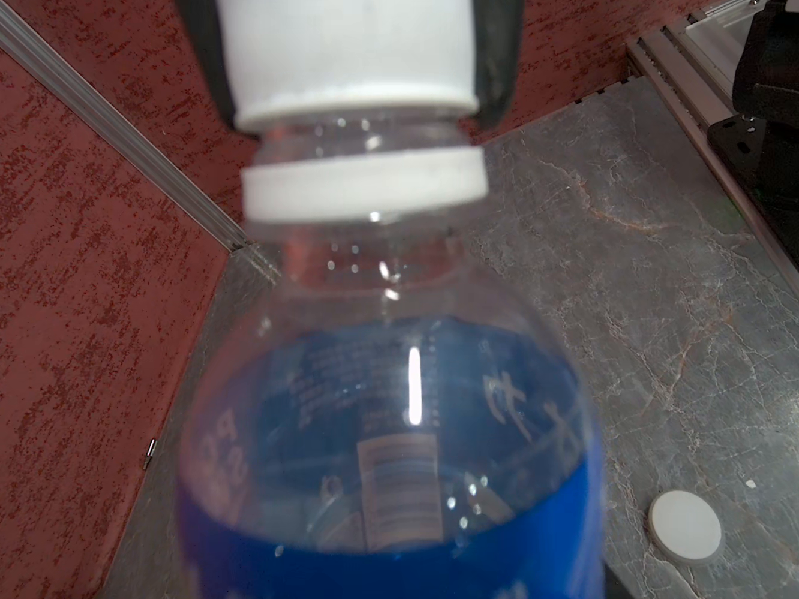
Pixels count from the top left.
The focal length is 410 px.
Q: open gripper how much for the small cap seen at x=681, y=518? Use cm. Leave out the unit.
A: 4.0
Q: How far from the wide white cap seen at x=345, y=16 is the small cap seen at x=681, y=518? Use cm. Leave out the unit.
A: 32.1
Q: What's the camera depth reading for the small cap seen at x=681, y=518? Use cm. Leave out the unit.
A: 25.7
